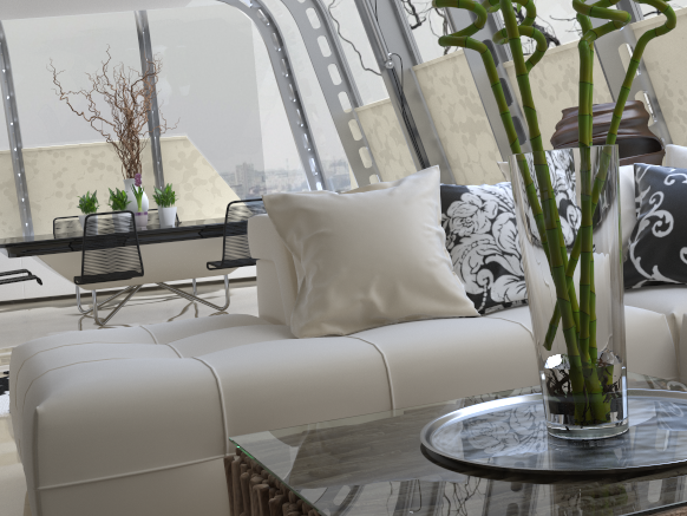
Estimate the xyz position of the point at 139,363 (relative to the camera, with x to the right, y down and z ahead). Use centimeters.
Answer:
(-55, 28, 285)

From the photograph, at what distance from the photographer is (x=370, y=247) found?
3235mm

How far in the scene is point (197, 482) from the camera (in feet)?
8.70

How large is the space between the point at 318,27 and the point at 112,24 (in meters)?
2.42

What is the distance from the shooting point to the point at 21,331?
8739mm

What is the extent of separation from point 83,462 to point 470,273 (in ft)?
4.51

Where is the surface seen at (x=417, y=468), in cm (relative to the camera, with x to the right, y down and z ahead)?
(12, 35, 180)

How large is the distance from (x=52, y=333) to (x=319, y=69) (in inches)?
148

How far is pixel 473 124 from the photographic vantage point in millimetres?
8274

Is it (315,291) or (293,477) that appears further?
(315,291)

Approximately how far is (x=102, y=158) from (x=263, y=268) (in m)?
8.39

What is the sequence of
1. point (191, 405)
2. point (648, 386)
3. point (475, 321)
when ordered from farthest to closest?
point (475, 321), point (191, 405), point (648, 386)

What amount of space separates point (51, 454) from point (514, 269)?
154cm

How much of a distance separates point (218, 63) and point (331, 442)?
1015 centimetres

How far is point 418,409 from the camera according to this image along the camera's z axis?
7.44 ft

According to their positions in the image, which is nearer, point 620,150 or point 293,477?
point 293,477

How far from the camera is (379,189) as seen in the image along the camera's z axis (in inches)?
137

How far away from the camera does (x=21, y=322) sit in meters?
9.46

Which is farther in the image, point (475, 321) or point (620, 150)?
point (620, 150)

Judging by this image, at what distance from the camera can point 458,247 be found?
11.2 feet

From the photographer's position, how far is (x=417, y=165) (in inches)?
355

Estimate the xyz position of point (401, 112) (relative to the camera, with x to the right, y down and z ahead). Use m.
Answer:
(0.50, -1.25, 8.94)

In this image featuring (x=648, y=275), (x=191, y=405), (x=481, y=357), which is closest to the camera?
(x=191, y=405)
